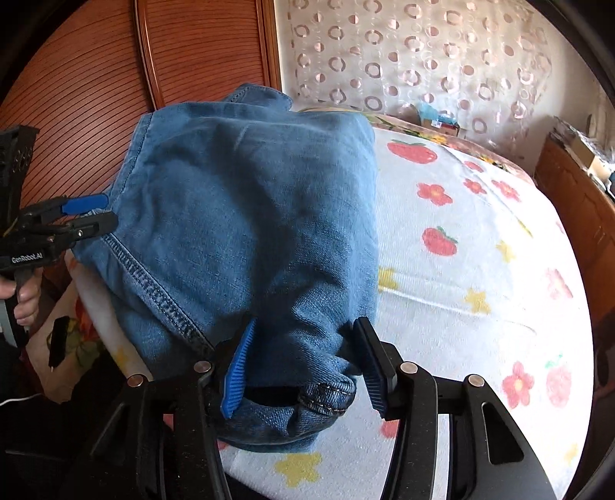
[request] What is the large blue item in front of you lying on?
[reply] A white cloth with strawberries and flowers
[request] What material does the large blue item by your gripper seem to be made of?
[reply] Denim
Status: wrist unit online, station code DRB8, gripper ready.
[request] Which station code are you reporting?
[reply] My station code is DRB8.
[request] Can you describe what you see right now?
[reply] A blue denim item lies on a white cloth patterned with strawberries and flowers, with my black gripper jaws over it, another hand-held gripper on the left and a curtain with ring shapes in the background.
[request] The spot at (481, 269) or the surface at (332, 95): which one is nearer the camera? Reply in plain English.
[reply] The nearer one is the spot at (481, 269).
